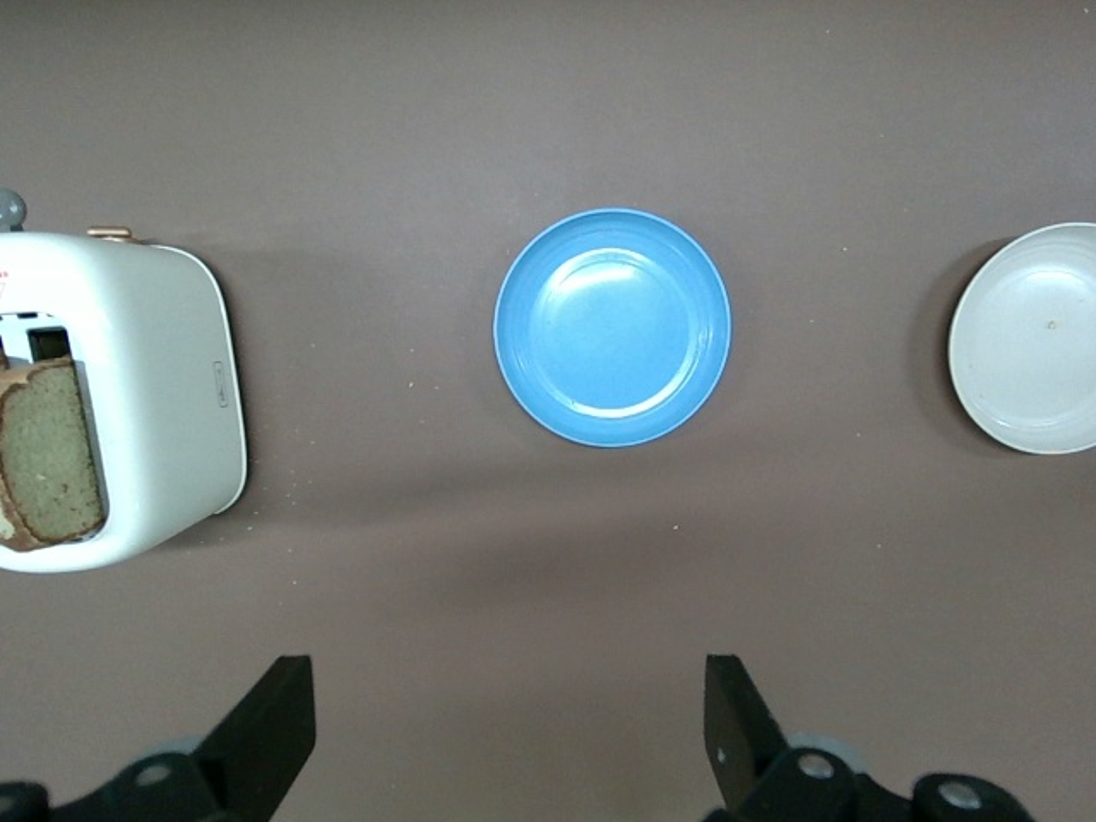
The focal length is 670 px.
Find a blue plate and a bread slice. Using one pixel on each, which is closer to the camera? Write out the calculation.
Blue plate: at (613, 307), depth ≈ 56.9 cm
Bread slice: at (52, 500), depth ≈ 39.1 cm
Comparison: 39.1 < 56.9
Answer: bread slice
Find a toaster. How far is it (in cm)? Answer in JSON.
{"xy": [134, 309], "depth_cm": 43.6}
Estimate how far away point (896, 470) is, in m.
0.601
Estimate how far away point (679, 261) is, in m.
0.558
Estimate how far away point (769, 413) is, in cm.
59.2
